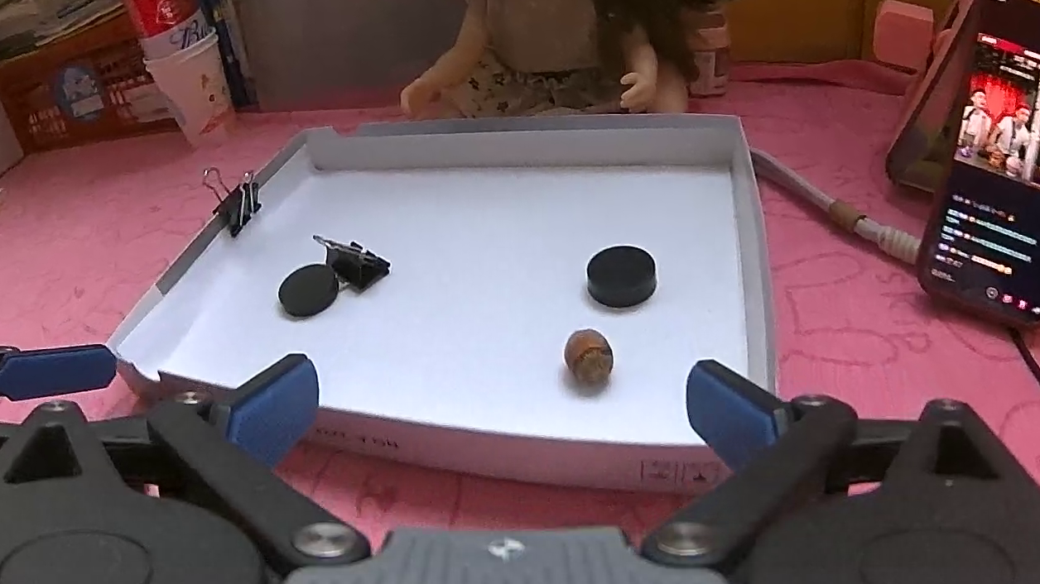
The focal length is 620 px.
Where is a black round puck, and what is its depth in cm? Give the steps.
Position in the image: (623, 275)
Opposite edges: (587, 277), (656, 277)
Apparent size = 656 - 587 = 69 px
True size ~ 3.3 cm
Depth = focal length * true size / apparent size = 620 * 3.3 / 69 = 29.7 cm
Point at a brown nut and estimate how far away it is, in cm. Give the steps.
Position in the image: (586, 350)
Opposite edges: (588, 329), (588, 386)
Apparent size = 386 - 329 = 57 px
True size ~ 2.4 cm
Depth = focal length * true size / apparent size = 620 * 2.4 / 57 = 26.1 cm
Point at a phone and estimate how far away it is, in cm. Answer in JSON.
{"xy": [1023, 133], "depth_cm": 20.8}
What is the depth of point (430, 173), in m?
0.416
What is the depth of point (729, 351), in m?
0.253
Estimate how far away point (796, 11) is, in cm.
43.9
